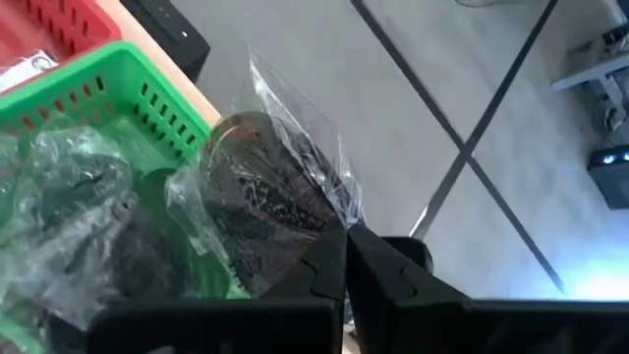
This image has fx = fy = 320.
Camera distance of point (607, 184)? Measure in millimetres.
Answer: 2677
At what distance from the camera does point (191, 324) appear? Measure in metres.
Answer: 0.036
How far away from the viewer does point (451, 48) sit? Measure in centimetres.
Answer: 201.0
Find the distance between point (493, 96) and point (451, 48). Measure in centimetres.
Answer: 46.4
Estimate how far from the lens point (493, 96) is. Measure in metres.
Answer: 2.158
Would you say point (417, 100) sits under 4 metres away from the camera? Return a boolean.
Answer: True
